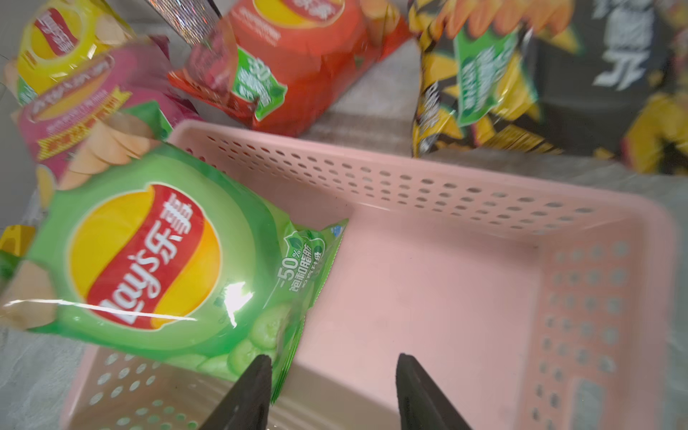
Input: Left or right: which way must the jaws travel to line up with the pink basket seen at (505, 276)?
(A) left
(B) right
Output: B
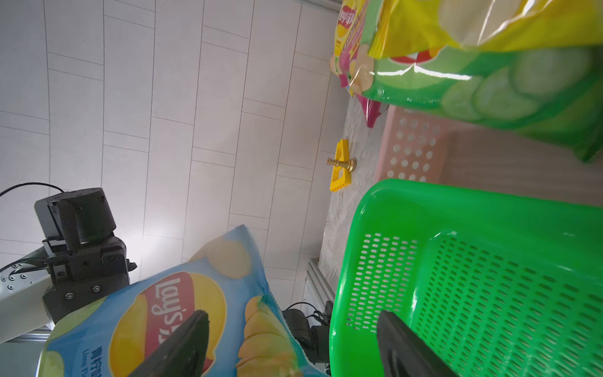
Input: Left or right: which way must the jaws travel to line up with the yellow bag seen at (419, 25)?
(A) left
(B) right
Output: B
